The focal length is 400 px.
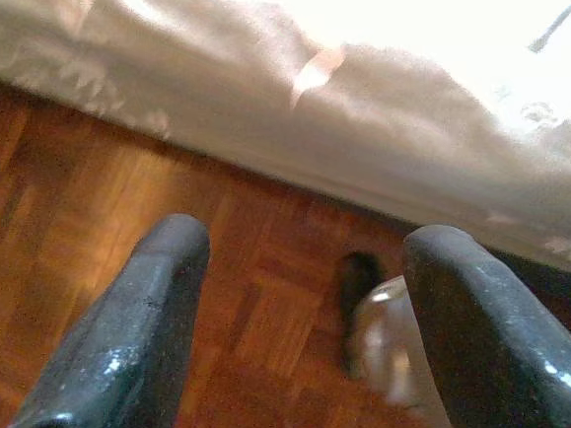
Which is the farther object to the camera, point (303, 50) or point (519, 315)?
point (303, 50)

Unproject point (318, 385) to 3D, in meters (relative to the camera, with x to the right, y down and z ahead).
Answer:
(0.057, 0.301, 0.695)

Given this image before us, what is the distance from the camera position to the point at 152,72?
346 mm

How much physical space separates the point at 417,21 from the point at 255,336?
582mm

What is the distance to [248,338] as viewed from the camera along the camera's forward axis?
0.707 metres

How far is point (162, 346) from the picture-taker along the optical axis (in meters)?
0.064

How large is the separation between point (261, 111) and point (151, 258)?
0.891ft

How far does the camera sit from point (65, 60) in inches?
15.16

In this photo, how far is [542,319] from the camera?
0.208ft

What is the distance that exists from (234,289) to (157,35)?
48.9 centimetres

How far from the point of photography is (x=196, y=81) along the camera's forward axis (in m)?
0.330

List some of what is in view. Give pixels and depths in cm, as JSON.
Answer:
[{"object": "parquet floor", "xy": [81, 208], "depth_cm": 75.7}]

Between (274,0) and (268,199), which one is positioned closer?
(274,0)

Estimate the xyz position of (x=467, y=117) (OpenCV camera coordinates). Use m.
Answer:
(0.120, -0.063, 0.263)

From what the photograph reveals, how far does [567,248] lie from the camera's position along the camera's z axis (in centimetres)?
35.2

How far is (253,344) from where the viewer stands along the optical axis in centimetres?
70.5

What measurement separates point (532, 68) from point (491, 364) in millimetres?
247

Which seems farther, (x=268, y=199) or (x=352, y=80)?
(x=268, y=199)
